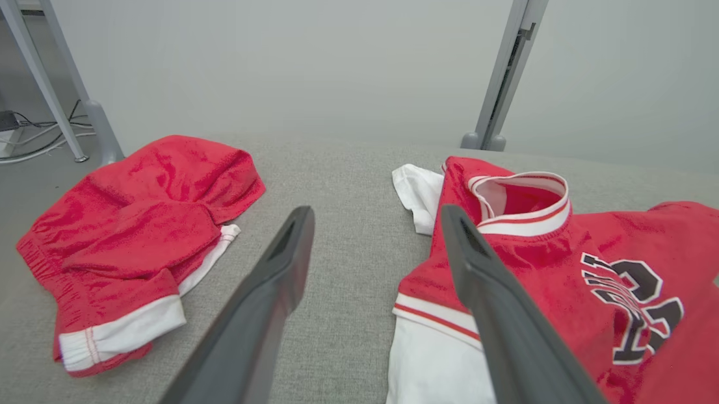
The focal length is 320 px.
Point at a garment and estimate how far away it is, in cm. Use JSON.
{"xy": [130, 238], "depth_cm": 24.2}
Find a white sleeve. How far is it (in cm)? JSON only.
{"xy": [417, 182], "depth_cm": 35.8}
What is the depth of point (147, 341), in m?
0.195
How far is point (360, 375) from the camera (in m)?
0.208
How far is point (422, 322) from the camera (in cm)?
21.9
